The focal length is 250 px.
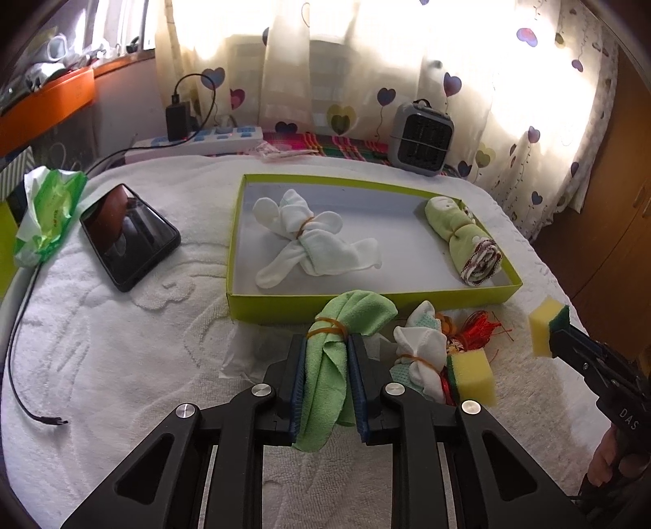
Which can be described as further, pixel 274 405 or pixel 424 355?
pixel 424 355

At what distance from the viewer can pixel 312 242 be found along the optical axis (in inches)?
7.29

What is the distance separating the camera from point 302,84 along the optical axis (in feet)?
1.208

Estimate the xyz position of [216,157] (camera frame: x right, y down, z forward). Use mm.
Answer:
(-176, -195, 349)

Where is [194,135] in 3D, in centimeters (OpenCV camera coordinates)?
(-22.6, -24.5, 34.3)

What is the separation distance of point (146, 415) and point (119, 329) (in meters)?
0.070

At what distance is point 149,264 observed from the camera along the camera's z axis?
0.565ft

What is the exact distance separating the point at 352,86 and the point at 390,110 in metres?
0.101

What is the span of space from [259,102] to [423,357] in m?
0.505

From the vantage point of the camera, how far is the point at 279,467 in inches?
4.38

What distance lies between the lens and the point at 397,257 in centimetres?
23.5

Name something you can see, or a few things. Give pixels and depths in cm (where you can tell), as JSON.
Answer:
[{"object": "white bedspread", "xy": [121, 366], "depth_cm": 12.3}, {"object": "lime box", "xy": [420, 300]}, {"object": "pale green rolled towel", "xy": [463, 236], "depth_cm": 22.5}, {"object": "small grey heater", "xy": [419, 138], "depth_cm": 37.7}, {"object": "cable", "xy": [51, 420]}, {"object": "dark phone", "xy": [128, 236], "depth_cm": 18.1}]

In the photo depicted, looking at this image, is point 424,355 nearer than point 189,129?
Yes

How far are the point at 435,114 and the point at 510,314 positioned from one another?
1.157 ft

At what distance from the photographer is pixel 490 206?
0.388 metres

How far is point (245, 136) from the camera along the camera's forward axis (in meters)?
0.360

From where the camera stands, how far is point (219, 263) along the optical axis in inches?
7.95

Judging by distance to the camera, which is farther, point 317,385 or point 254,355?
point 254,355
